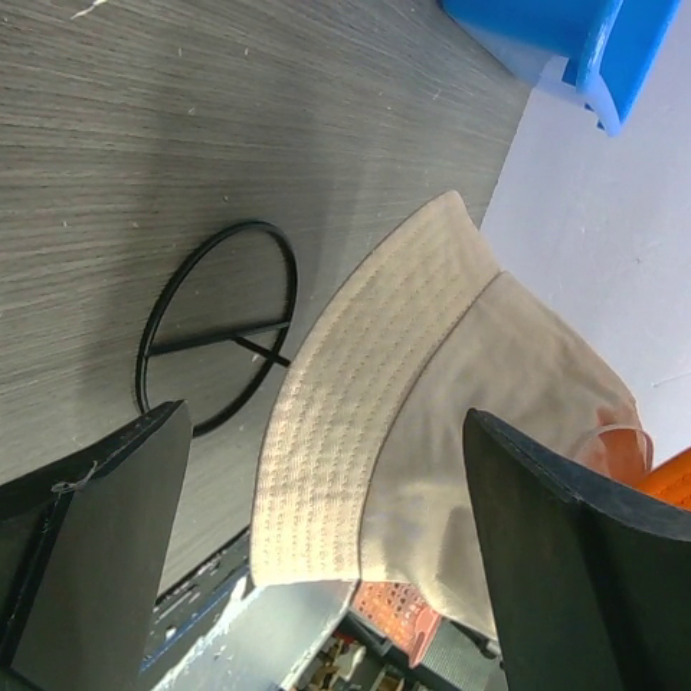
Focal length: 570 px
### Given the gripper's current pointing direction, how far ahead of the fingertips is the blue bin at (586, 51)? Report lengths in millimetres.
About 272 mm

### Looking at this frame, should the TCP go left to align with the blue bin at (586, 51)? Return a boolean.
False

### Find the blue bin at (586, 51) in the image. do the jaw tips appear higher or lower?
Lower

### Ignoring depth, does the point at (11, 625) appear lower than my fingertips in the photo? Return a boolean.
True

